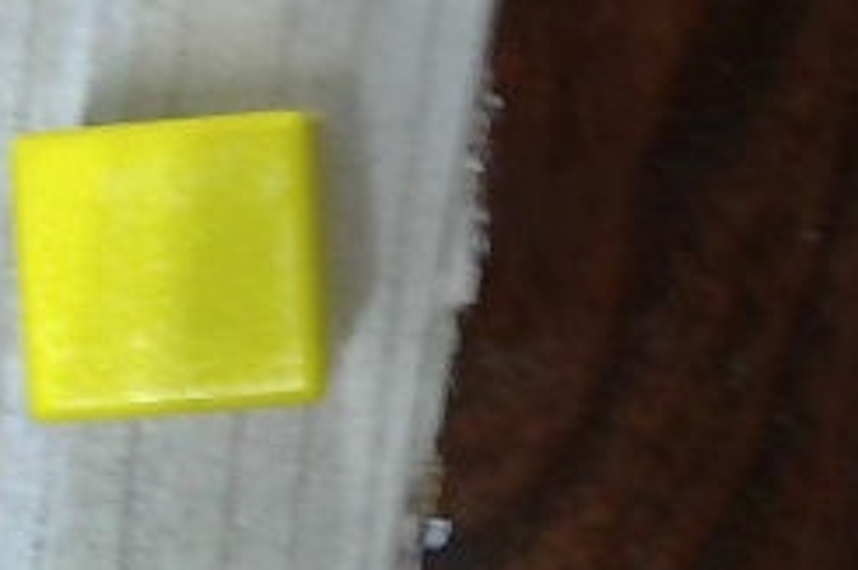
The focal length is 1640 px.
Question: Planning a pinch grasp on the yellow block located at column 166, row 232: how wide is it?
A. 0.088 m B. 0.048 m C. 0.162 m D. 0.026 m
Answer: B.

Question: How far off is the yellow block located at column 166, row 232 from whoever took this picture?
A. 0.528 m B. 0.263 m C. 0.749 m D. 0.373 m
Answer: B.

